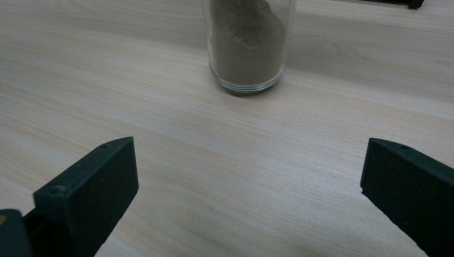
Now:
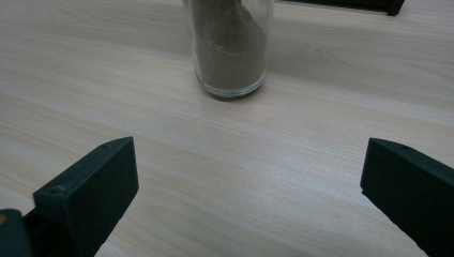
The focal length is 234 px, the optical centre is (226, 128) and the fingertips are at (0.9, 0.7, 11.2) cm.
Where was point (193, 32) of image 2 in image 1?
[210, 23]
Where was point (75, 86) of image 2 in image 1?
[84, 79]
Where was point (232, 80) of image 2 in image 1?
[250, 75]
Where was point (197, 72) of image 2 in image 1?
[212, 66]
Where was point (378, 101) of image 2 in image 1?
[402, 99]
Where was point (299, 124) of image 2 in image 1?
[318, 122]
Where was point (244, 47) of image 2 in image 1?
[263, 40]
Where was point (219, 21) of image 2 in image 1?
[237, 12]
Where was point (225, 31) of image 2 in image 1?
[244, 23]
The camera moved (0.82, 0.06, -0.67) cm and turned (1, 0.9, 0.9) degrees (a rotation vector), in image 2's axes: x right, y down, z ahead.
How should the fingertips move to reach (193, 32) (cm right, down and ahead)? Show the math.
In image 1: (210, 23)
Lens distortion: small
Corrected for the turn = (210, 23) rotated by (-1, -0.9, -0.9) degrees = (205, 28)
Disparity in x = 205 - 193 = 12 px
Pixels from centre = 205 - 226 = -21 px
Depth = (focal length * move right - pixels from centre * move ahead) / disparity = (234 * 0.82 - (-21) * (-0.67)) / 12 = (191.88 - 14.07) / 12 = 177.81 / 12 = 14.8 cm
Right of the camera = (x - centre x) * depth / focal length = (193 - 226) * 14.8 / 234 = -2.1 cm
Down from the camera = (y - centre y) * depth / focal length = (32 - 128) * 14.8 / 234 = -6.1 cm
From the fingertips = (right, down, depth) - fingertips = (-2.1, -6.1, 14.8) - (0.9, 0.7, 11.2) = (-3.0, -6.8, 3.6) cm
If I closed now, would that point be between the fingertips? no
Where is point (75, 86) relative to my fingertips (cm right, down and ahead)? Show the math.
In image 1: (84, 79)
Lens distortion: small
Corrected for the turn = (84, 79) rotated by (-1, -0.9, -0.9) degrees = (79, 85)
Disparity in x = 79 - 75 = 4 px, too small to triangulate
Depth: about 19.9 cm
Right of the camera: about -13.0 cm
Down from the camera: about -3.6 cm
From the fingertips = (right, down, depth) - fingertips = (-13.0, -3.6, 19.9) - (0.9, 0.7, 11.2) = (-13.9, -4.3, 8.7) cm
If I closed now, would that point be between the fingertips? no
